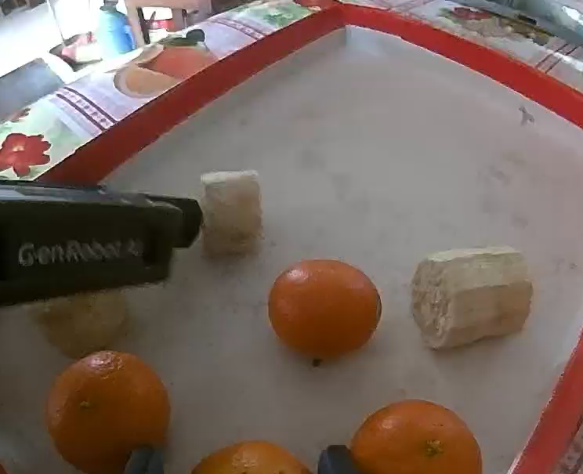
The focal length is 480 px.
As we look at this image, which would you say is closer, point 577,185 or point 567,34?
point 577,185

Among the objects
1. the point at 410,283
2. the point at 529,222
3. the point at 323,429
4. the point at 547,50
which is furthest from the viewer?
the point at 547,50

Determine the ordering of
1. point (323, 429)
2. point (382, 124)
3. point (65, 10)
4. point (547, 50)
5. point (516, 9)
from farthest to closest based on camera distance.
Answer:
1. point (65, 10)
2. point (516, 9)
3. point (547, 50)
4. point (382, 124)
5. point (323, 429)

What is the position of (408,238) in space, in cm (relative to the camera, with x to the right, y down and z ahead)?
(4.6, 0.0, 18.6)

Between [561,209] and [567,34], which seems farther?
[567,34]

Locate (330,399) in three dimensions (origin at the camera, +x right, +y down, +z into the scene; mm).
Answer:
(13, 49, 142)

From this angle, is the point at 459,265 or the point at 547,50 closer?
the point at 459,265

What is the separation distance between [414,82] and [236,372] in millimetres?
201

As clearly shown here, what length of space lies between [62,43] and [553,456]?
8.116 feet

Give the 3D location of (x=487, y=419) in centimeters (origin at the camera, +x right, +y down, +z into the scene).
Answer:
(6.4, 5.4, 13.6)

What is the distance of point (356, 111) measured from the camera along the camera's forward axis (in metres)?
0.246

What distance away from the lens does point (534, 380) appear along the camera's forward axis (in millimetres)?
145

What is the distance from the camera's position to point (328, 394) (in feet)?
0.470

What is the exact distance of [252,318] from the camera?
16.2 centimetres

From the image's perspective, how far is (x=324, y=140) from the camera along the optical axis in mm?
229

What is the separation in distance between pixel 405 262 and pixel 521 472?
89 millimetres

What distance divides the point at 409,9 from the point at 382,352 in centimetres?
31.0

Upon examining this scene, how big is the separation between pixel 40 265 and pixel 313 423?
9.5 cm

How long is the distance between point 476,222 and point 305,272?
90 mm

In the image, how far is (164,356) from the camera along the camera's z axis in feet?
0.502

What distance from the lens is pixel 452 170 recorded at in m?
0.215

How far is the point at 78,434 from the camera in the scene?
108 millimetres

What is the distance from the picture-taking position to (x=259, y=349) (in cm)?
15.4
